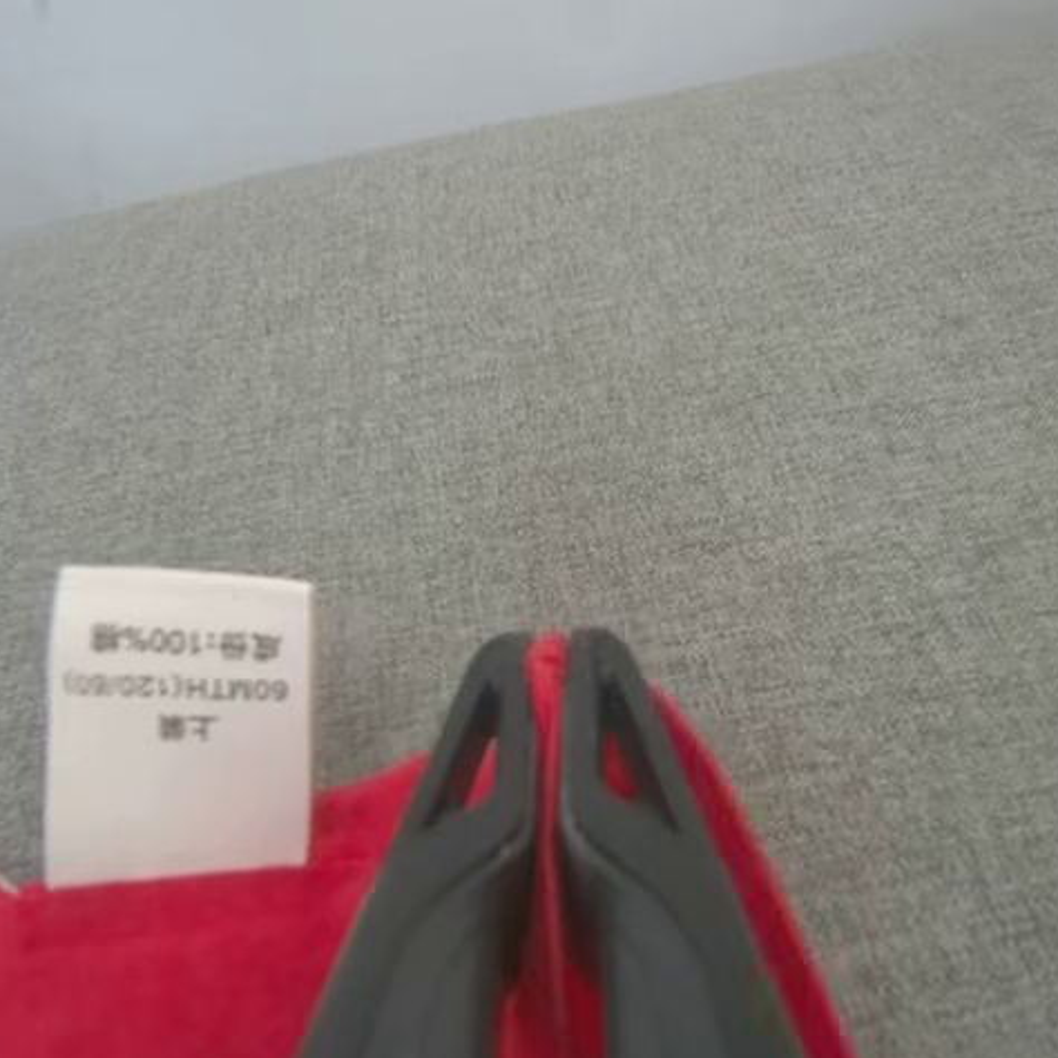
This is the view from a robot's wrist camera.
1. Grasp planning: width of the white care label? Reply in plain English.
That'd be about 23 millimeters.
2. please estimate depth for the white care label
Reply in plain English.
Looks like 102 millimeters.
